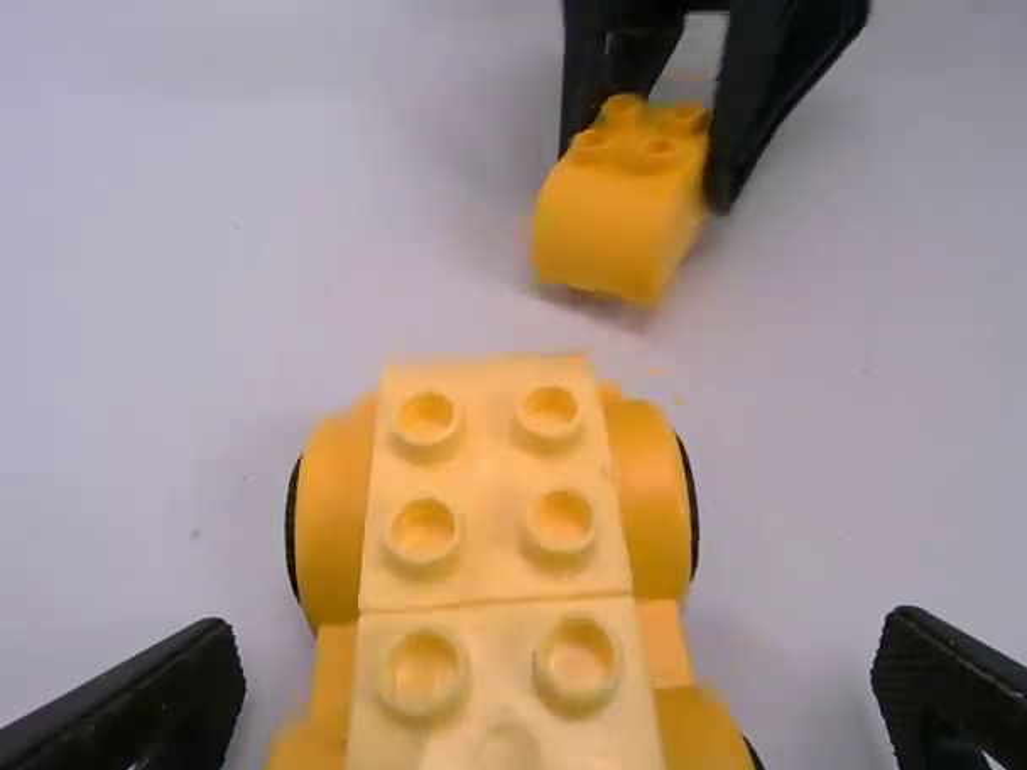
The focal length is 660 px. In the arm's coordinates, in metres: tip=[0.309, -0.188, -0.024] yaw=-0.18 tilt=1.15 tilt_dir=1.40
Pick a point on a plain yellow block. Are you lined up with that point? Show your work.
Plain yellow block: at (494, 708)
Where the gripper would land if lowered vertically: (558, 650)
Gap right in the image ≈ -0.007 m
Gap up in the image ≈ -0.014 m
Image right, in the arm's axes = (cos(yaw), sin(yaw)) = (cos(-0.18), sin(-0.18)) = (0.984, -0.179)
Image up, in the arm's axes = (-sin(yaw), cos(yaw)) = (0.179, 0.984)
Move = gap right * image right + gap up * image up = -0.007 * (0.984, -0.179) + (-0.014) * (0.179, 0.984) = (-0.009, -0.013) m
Target = tip + move = (0.309, -0.188) + (-0.009, -0.013) = (0.300, -0.201) m
Length of the move = sqrt((-0.009)^2 + (-0.013)^2) = 0.016 m
Lined up (within 0.02 m)? 0.016 < 0.02, so yes
